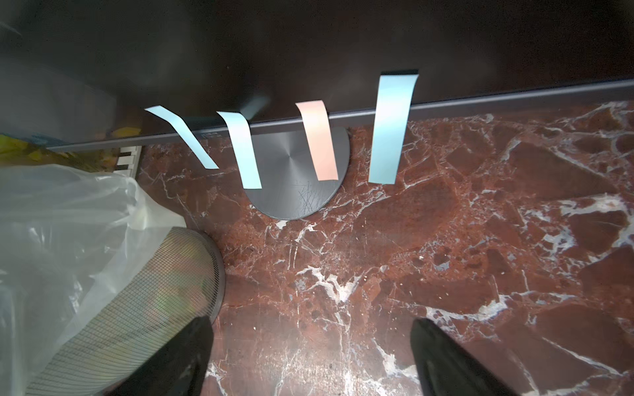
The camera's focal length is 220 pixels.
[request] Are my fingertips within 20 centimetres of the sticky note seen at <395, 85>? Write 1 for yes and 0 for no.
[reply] 1
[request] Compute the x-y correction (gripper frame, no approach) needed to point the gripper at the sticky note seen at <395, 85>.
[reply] 4.8 centimetres right / 8.5 centimetres up
